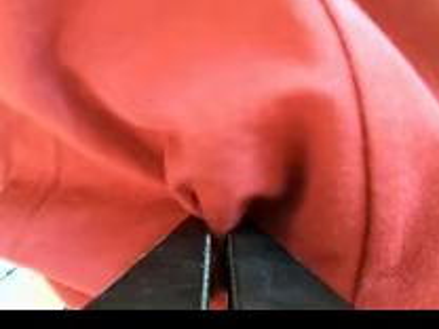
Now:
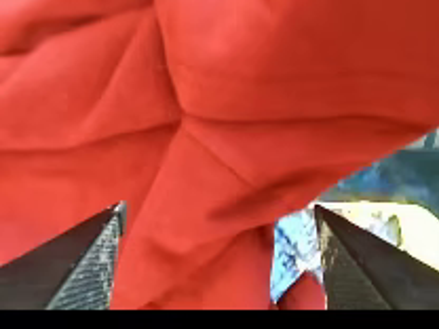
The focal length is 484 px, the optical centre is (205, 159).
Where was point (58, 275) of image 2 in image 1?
on the gripper
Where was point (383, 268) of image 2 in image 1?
on the gripper
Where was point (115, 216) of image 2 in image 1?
on the gripper
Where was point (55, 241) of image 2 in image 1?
on the gripper
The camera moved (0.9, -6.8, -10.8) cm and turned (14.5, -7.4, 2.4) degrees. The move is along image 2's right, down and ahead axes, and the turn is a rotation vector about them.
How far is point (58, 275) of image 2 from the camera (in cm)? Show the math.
In image 1: it moves with the camera, so can't triangulate
Depth ~ 11.4 cm
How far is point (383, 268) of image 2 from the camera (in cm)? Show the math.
In image 1: it moves with the camera, so can't triangulate
Depth ~ 11.7 cm
